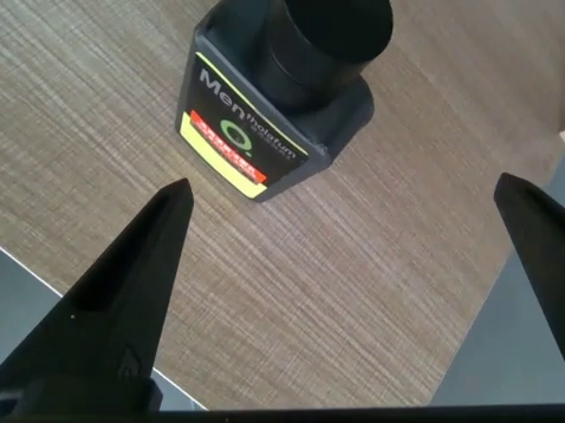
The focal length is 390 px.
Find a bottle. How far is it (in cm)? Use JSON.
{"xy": [274, 109], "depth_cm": 12.9}
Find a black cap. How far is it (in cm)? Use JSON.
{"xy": [328, 33], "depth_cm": 9.9}
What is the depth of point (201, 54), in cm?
12.5
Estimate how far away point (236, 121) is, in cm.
14.7
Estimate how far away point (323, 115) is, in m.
0.133
